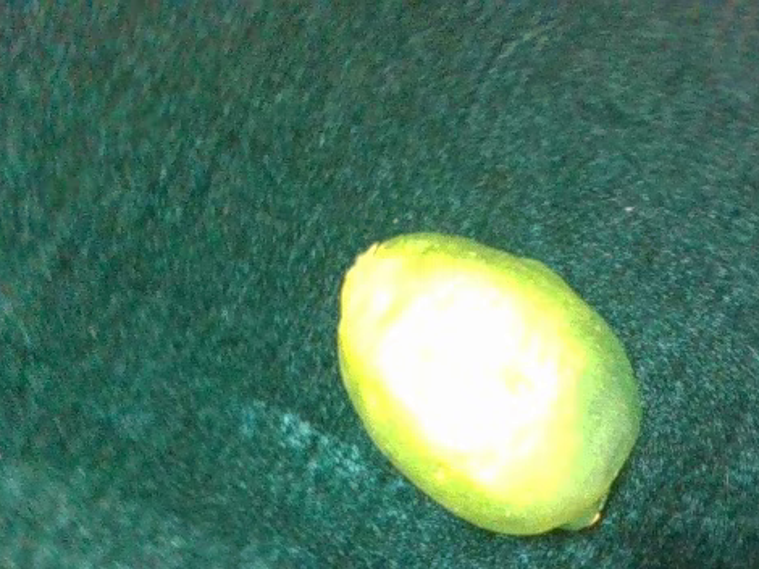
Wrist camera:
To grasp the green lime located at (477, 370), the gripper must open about 77 mm.
